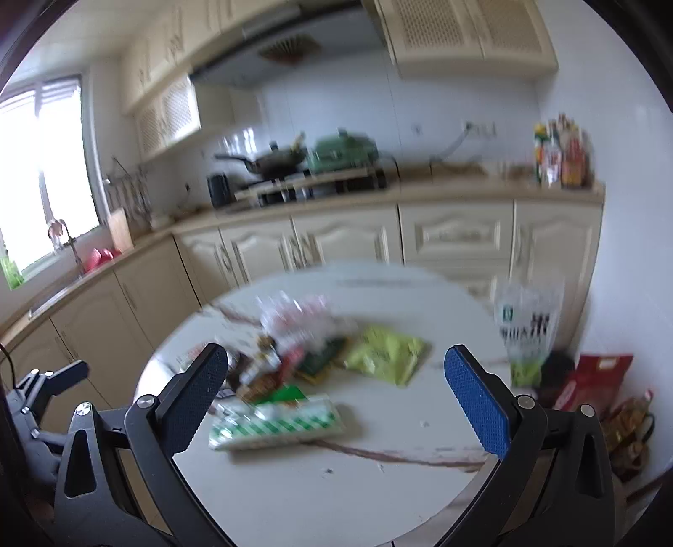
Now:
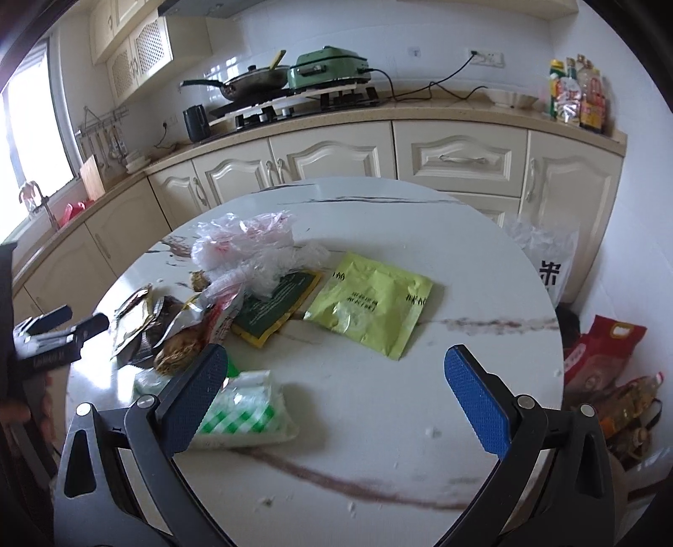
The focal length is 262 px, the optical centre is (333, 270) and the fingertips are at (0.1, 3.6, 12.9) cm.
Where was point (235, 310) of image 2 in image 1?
[299, 361]
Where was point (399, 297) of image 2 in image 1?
[403, 352]
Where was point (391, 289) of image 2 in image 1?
[397, 347]
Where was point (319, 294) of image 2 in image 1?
[351, 350]
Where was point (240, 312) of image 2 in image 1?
[302, 363]
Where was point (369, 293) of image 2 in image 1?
[384, 349]
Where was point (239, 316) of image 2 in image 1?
[301, 365]
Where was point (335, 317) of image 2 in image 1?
[364, 365]
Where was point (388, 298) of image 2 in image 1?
[396, 352]
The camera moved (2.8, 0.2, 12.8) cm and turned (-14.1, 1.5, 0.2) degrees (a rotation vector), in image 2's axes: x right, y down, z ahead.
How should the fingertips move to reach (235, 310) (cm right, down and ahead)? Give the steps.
Same point in image 1: (299, 361)
Lens distortion: small
Corrected for the turn = (299, 361) rotated by (14.1, -1.5, -0.2) degrees = (294, 293)
Disparity in x = 294 - 235 = 59 px
Pixels from centre = 294 - 333 = -39 px
Depth = (focal length × move right - pixels from centre × move ahead) / disparity = (262 × 2.8 - (-39) × 12.8) / 59 = (733.6 - (-499.2)) / 59 = 1232.8 / 59 = 20.9 cm
Right of the camera ≈ -8.2 cm
Down from the camera ≈ 3.3 cm
Offset = (right, down, depth) - fingertips = (-8.2, 3.3, 20.9) - (0.1, 3.6, 12.9) = (-8.3, -0.3, 8.0) cm
Between the fingers? no
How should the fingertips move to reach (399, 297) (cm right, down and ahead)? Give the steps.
Same point in image 1: (403, 352)
Lens distortion: too large to triangulate
Estimated depth ≈ 20.0 cm
Right of the camera ≈ 5.2 cm
Down from the camera ≈ 2.1 cm
Offset = (right, down, depth) - fingertips = (5.2, 2.1, 20.0) - (0.1, 3.6, 12.9) = (5.1, -1.5, 7.1) cm
Between the fingers? no
